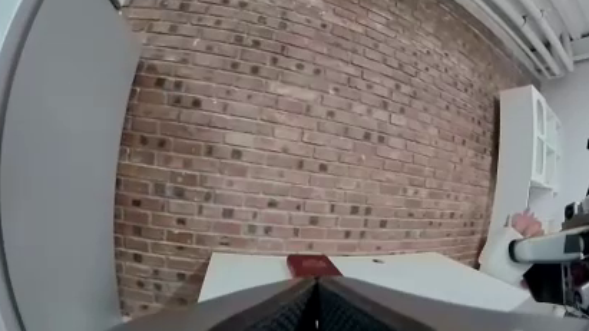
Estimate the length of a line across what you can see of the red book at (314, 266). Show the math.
Physical span: about 16.7 cm
Edge pixels: (288, 266), (334, 266)
Apparent span = 334 - 288 = 46 px
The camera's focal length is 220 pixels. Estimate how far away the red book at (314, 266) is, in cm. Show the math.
Depth = focal length * physical span / apparent span = 220 * 16.7 / 46 = 79.9 cm
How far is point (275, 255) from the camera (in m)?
0.884
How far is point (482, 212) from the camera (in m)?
1.385
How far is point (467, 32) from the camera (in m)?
1.309
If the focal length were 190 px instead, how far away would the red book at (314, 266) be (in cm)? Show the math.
Depth = focal length * physical span / apparent span = 190 * 16.7 / 46 = 69.0 cm
